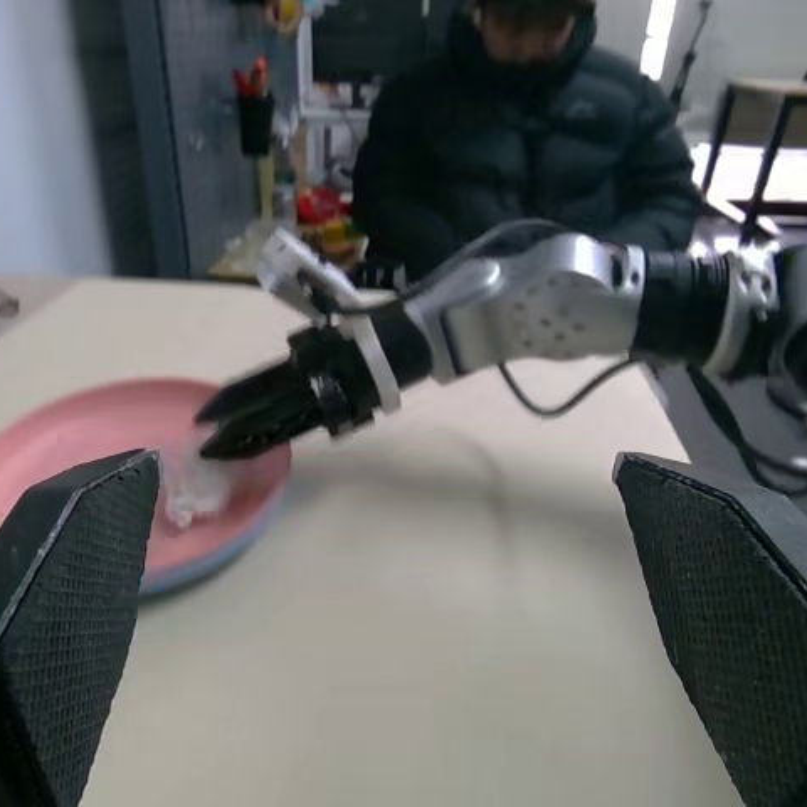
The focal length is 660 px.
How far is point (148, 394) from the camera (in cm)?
46.8
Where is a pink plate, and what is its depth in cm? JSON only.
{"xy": [130, 416], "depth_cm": 46.1}
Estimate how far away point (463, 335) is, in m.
0.367
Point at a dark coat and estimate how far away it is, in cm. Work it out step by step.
Location: (478, 143)
Endpoints: (360, 155), (673, 120)
Apparent size = √((673 − 360)² + (155 − 120)²) = 315 px
Actual size ≈ 47.3 cm
Depth = focal length × actual size / apparent size = 660 × 47.3 / 315 = 99.1 cm
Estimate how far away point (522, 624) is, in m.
0.329
